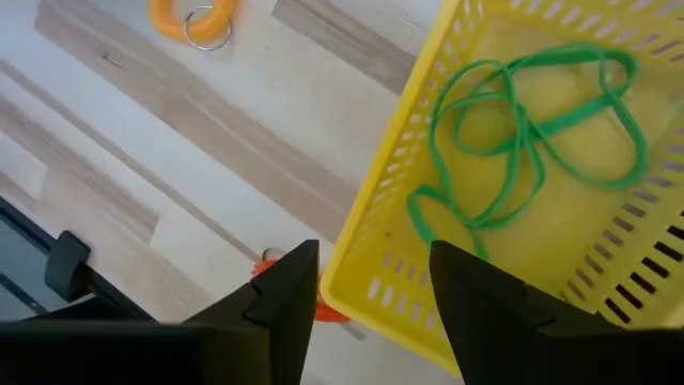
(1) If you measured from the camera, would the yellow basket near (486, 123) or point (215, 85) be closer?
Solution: The yellow basket near (486, 123) is the nearer one.
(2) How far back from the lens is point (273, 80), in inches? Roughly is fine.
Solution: Maybe 8 inches.
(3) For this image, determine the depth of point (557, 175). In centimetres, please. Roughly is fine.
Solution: Its depth is about 16 centimetres.
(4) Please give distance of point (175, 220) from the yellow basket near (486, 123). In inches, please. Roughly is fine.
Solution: Straight line: 8 inches.
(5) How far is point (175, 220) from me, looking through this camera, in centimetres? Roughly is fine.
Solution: Roughly 24 centimetres.
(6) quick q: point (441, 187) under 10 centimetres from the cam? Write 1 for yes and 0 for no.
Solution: 0
